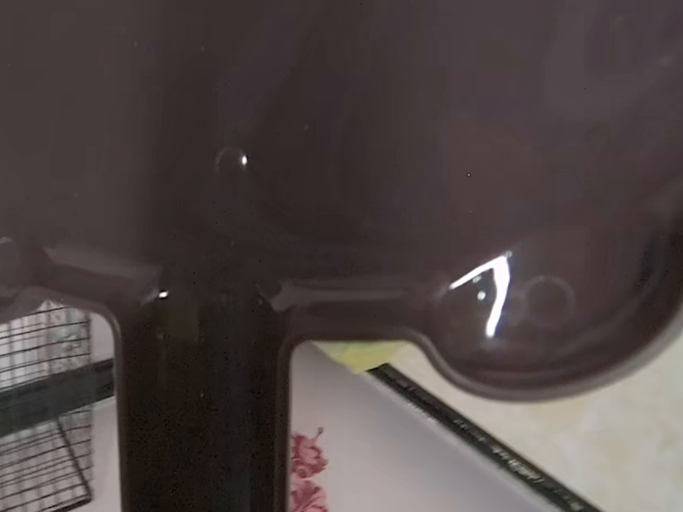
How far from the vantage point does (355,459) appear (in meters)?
0.599

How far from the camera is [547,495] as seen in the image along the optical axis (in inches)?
22.77

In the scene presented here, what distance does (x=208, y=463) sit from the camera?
8.8 cm

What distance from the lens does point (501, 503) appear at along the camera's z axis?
586 millimetres

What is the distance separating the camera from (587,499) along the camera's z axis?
509mm

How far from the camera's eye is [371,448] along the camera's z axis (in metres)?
0.617

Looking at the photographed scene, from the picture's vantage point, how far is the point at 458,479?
1.975 feet

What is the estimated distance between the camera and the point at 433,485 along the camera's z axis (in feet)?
1.934
